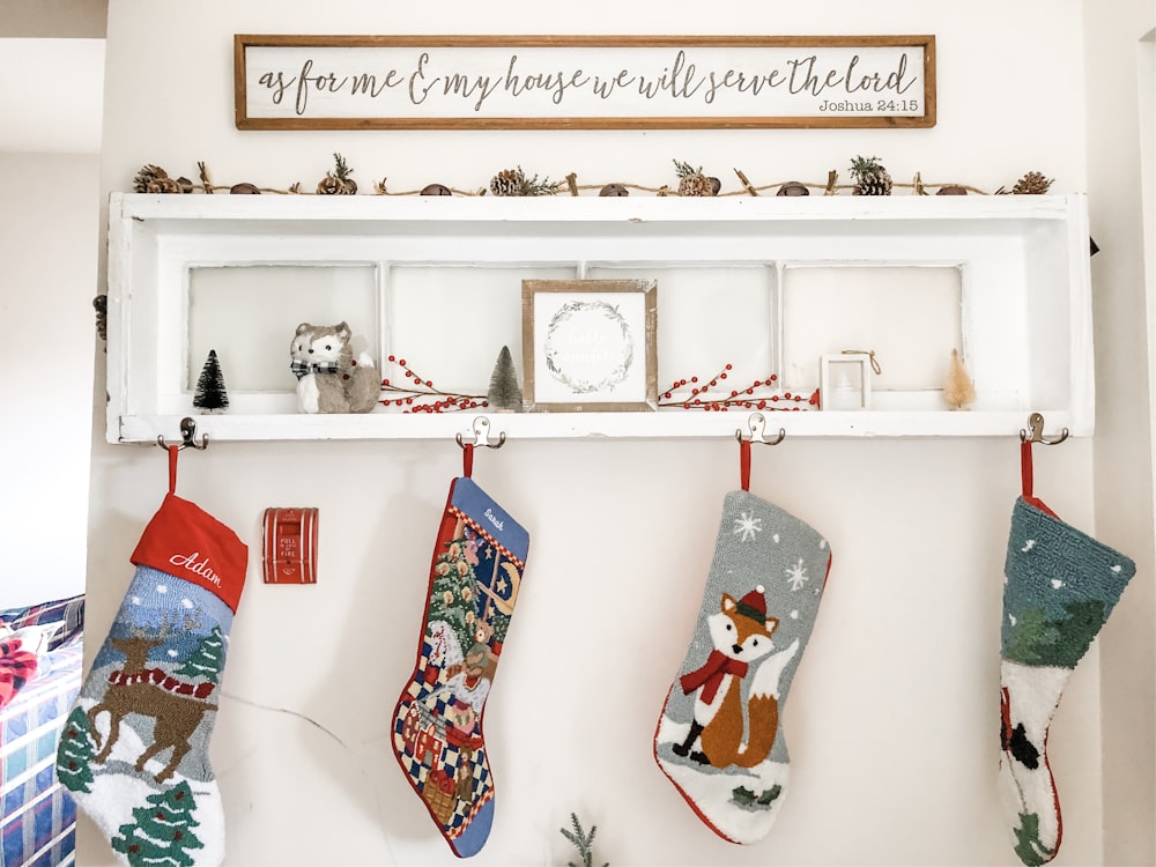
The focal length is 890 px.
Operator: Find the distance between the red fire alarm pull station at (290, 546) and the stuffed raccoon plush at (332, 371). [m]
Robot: 0.28
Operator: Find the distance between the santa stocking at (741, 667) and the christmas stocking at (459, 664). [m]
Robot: 0.40
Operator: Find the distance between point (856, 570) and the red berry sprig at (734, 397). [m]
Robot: 0.33
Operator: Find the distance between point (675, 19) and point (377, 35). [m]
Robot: 0.46
